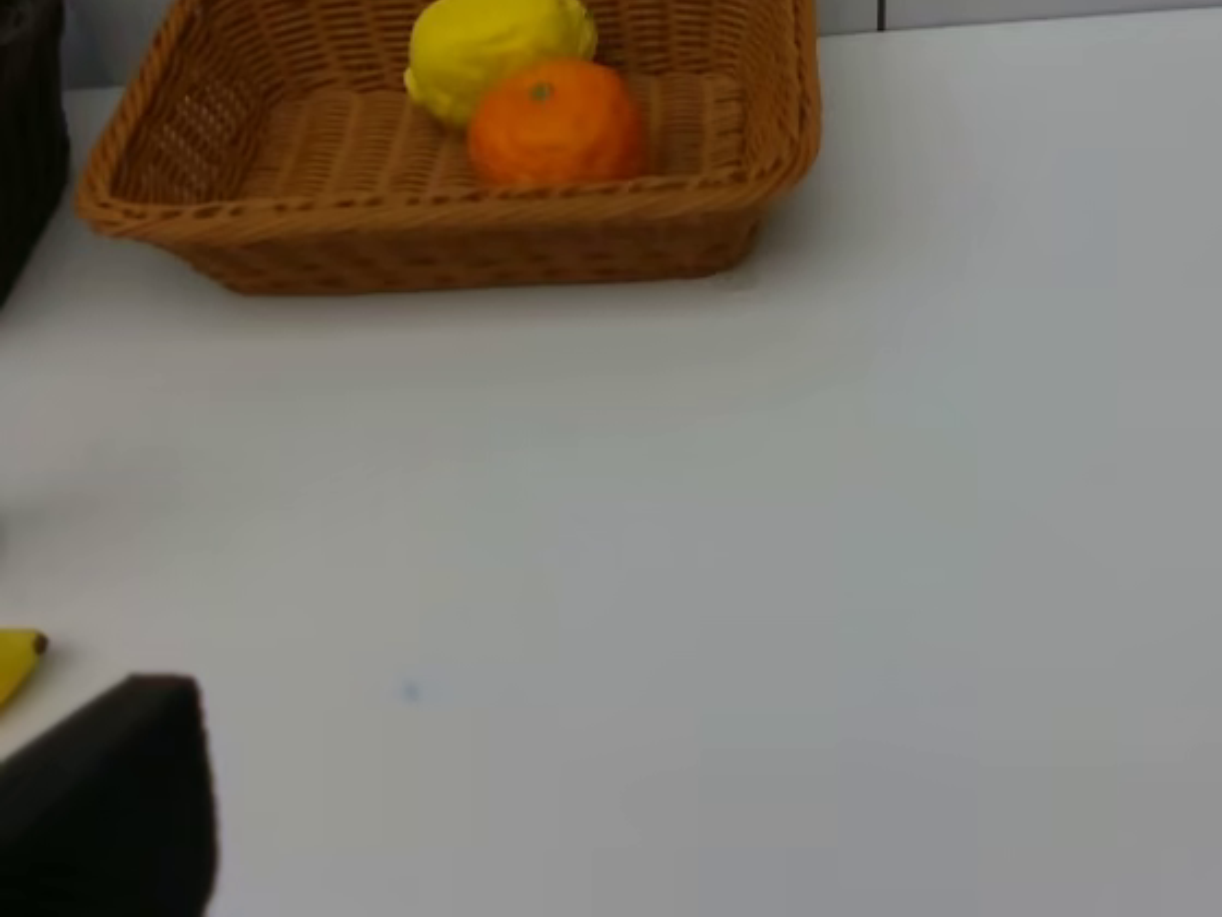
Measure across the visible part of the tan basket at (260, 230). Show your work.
Real size: about 30.1 cm
Edge pixels: (94, 145), (819, 97)
Size in the image = sqrt((819 - 94)^2 + (145 - 97)^2) = 727 px
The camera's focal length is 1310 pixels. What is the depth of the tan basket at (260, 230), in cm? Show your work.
Distance from the camera = focal length * real size / size in the image = 1310 * 30.1 / 727 = 54.2 cm
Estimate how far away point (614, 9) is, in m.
0.634
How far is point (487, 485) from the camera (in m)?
0.497
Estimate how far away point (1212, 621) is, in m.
0.423
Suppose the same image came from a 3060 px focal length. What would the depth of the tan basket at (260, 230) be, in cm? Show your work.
Distance from the camera = focal length * real size / size in the image = 3060 * 30.1 / 727 = 126.7 cm
